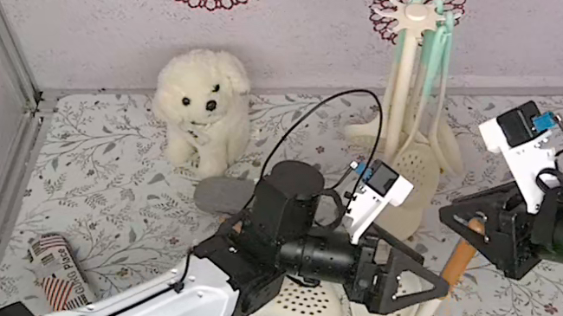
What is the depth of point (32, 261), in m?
0.974
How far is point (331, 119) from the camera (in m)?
1.207
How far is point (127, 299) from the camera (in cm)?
53.5
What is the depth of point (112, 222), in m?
1.051
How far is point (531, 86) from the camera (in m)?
1.272
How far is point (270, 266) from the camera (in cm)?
66.1
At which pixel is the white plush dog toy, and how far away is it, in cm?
(200, 102), 98.1 cm
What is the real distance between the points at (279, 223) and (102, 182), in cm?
57.8
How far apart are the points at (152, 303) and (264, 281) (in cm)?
13.1
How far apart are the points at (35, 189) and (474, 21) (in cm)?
82.7
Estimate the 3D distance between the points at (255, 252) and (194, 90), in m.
0.389
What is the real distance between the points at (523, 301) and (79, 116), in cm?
84.3
